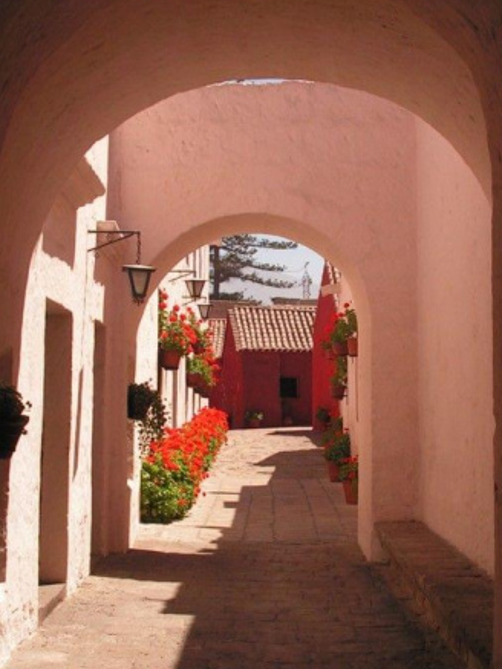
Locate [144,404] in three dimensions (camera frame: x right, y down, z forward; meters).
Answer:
(-1.01, 0.67, 9.03)

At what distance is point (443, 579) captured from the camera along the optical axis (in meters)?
5.85

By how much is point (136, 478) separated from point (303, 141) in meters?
3.85

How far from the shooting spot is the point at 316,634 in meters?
5.56

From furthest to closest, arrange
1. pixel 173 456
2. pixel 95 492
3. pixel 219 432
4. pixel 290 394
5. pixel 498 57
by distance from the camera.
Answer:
pixel 290 394, pixel 219 432, pixel 173 456, pixel 95 492, pixel 498 57

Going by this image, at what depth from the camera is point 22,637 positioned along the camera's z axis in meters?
5.34

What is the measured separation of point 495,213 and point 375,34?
1.48m

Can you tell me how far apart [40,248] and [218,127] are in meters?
3.57

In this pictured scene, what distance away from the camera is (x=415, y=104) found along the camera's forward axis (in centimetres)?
528

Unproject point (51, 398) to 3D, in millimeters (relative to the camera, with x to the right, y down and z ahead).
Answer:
(-1410, 456, 6713)

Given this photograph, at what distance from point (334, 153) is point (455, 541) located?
383cm

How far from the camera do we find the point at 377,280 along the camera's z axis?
882cm

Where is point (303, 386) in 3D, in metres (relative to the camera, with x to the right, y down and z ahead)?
(1.95, 1.92, 34.65)

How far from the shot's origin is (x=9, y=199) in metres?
4.64

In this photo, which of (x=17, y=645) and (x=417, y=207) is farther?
(x=417, y=207)

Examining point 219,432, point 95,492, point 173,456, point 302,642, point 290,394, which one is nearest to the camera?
point 302,642

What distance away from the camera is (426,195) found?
8.39 meters

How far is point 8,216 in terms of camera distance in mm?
4717

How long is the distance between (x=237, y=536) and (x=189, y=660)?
5183 millimetres

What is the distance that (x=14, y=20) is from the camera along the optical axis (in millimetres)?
3290

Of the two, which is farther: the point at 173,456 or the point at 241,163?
the point at 173,456

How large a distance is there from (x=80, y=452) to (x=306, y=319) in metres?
28.2

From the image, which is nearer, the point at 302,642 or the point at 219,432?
the point at 302,642
